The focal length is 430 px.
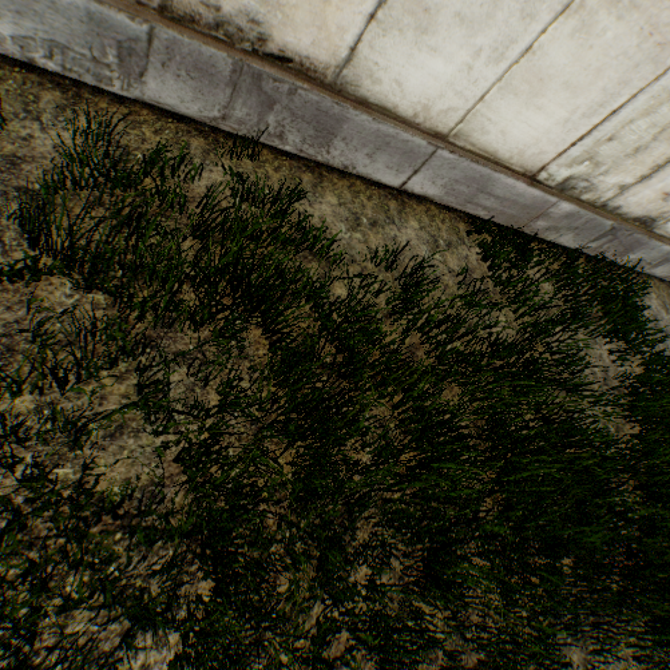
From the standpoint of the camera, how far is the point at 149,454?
2.52 metres

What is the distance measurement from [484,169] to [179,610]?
420 cm

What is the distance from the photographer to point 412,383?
10.7 ft

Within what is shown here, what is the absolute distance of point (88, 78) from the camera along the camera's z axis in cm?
296

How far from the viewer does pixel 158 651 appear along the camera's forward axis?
225 centimetres

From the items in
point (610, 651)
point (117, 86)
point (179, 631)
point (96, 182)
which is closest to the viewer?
point (179, 631)

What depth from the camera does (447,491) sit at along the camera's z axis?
2944 mm

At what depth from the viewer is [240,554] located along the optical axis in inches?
90.9

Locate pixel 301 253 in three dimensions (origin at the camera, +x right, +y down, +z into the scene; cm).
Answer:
(-27, -70, 358)

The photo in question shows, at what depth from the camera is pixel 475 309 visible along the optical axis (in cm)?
430

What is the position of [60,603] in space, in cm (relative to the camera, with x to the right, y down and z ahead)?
(-114, 111, 196)

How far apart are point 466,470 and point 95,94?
13.1ft

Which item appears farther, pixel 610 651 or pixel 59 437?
pixel 610 651

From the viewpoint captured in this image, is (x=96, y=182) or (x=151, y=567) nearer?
(x=151, y=567)

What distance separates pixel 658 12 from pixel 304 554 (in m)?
4.31

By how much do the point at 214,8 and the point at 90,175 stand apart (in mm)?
1332

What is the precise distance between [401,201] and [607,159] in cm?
215

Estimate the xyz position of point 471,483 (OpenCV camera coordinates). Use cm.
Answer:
(105, 112, 334)

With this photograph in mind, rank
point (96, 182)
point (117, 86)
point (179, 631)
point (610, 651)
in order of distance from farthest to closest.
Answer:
point (610, 651), point (117, 86), point (96, 182), point (179, 631)

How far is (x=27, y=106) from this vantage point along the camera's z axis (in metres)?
2.90

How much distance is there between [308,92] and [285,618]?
11.3ft

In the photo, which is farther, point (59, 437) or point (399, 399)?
point (399, 399)

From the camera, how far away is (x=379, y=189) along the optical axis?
14.4ft
